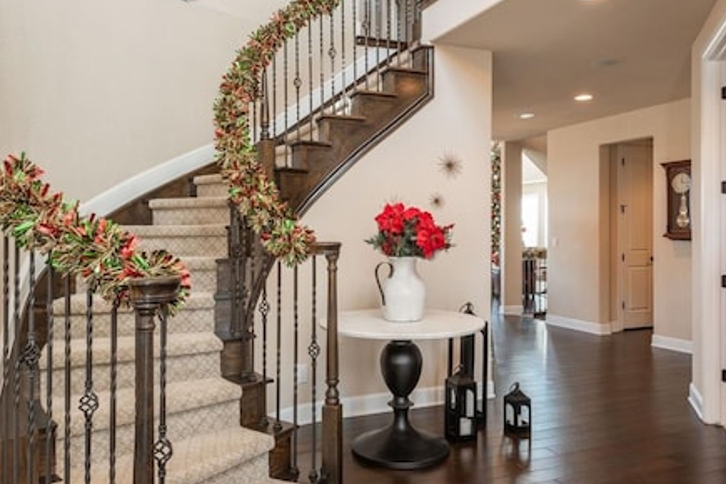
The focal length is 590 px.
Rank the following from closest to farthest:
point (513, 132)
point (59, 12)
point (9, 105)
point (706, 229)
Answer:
point (9, 105) < point (59, 12) < point (706, 229) < point (513, 132)

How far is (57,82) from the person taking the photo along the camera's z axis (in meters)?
3.23

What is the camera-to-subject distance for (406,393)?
338cm

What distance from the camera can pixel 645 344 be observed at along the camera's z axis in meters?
6.50

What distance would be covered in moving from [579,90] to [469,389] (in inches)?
139

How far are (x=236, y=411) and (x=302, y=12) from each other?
259 cm

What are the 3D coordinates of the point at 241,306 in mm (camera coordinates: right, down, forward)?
(-601, 317, 2898)

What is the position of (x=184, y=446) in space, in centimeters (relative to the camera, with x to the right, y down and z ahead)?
(-74, 85, 244)

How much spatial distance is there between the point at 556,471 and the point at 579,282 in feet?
15.3

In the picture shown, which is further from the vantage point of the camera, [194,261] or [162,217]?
[162,217]

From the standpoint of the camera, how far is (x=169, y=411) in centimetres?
247

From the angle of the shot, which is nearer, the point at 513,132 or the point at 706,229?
the point at 706,229

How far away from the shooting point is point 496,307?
9.61 metres

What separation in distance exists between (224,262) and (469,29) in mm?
2344

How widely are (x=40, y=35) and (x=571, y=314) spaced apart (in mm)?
6539

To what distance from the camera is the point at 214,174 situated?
4.26 m

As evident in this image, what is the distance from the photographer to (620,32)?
406cm

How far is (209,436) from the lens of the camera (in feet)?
8.45

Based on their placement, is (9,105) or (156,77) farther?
(156,77)

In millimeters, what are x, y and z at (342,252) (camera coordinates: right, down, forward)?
(-138, 75, 4067)

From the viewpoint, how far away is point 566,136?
7.56 meters

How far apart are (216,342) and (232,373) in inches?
6.6

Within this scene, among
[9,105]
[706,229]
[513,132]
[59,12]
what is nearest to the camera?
[9,105]
